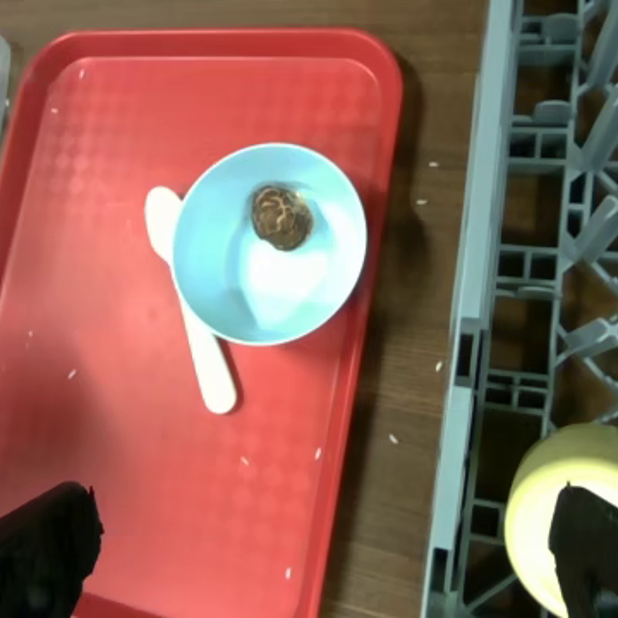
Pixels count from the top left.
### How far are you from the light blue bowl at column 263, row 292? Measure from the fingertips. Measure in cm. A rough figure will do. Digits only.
27

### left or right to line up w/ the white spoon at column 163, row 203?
left

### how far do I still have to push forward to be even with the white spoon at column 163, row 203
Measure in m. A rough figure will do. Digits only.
0.31

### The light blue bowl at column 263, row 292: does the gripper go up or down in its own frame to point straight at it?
down

